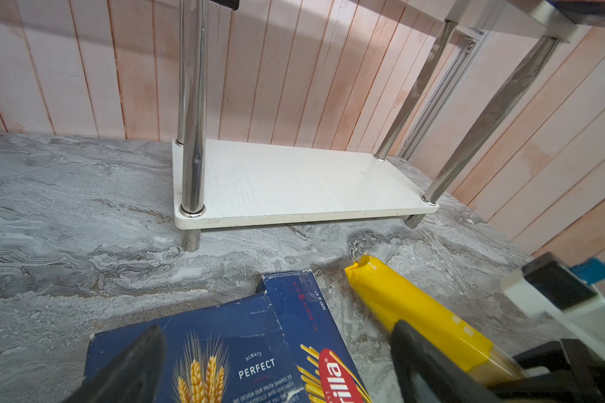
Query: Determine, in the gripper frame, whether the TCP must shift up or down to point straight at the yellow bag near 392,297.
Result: Down
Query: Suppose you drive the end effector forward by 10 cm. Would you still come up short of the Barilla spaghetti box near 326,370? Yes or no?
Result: No
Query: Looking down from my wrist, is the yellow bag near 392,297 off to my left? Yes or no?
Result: No
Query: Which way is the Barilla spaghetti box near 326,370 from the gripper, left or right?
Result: Right
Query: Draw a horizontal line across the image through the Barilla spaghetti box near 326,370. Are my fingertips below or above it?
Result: Above
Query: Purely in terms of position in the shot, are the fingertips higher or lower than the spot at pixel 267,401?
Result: Higher
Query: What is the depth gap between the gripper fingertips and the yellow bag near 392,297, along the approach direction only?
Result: 5.1 in
